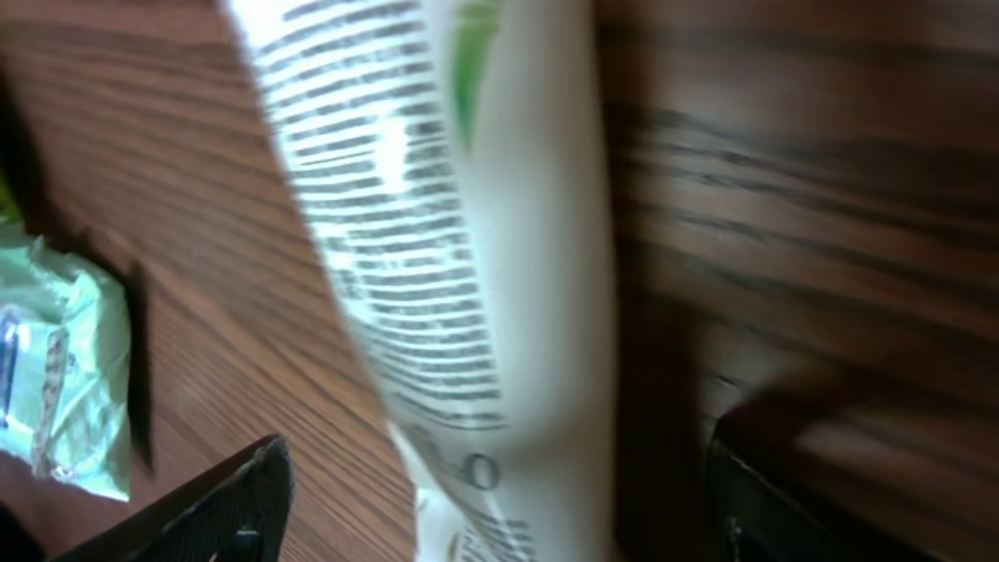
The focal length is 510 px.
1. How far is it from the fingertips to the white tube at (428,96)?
6.6 cm
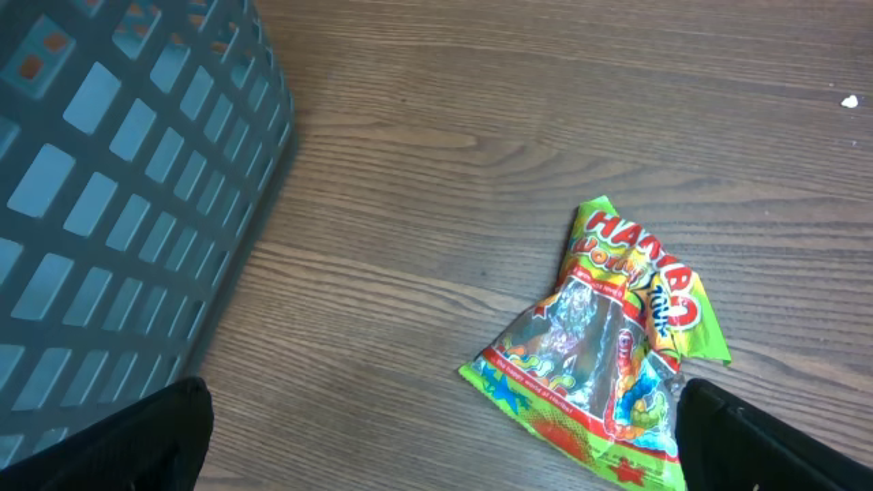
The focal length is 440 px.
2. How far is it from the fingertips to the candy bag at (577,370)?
19.4 cm
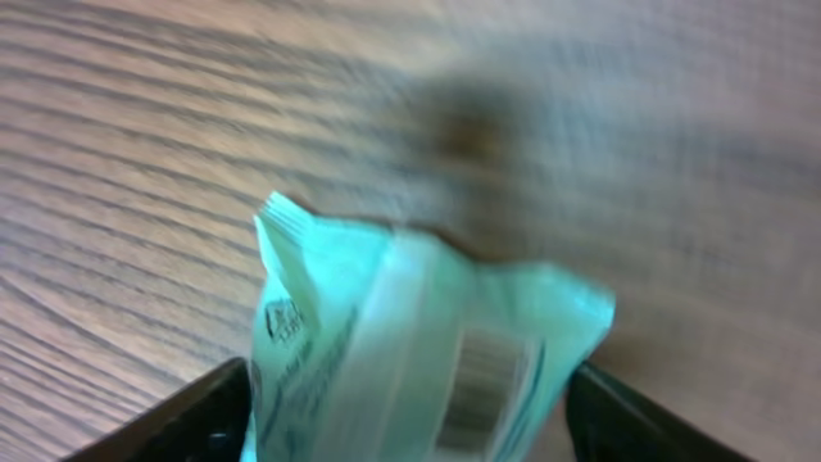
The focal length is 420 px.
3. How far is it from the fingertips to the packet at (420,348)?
1.3 cm
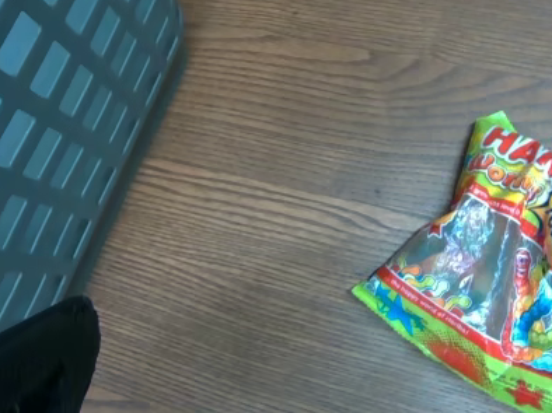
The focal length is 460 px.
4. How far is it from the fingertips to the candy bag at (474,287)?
19.4 cm
